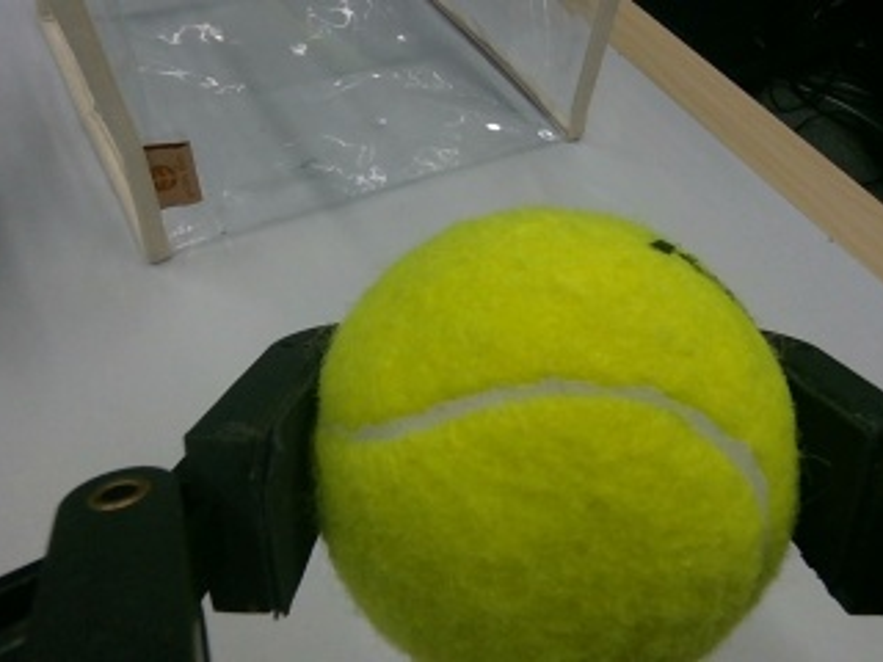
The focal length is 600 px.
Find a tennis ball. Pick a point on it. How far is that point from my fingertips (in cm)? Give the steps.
Where the fingertips would meet: at (534, 365), depth ≈ 11.2 cm
Tennis ball: at (556, 448), depth ≈ 6.0 cm
Ahead = object depth − fingertip depth = 6.0 − 11.2 = -5.2 cm
Right of the fingertips ≈ -0.2 cm
Down from the fingertips ≈ 0.5 cm
Distance = √(ahead² + right² + down²) = √((-5.2)² + (-0.2)² + 0.5²) = 5.2 cm
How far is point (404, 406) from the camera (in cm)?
6.5
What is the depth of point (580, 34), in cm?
33.9
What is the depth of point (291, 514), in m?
0.074
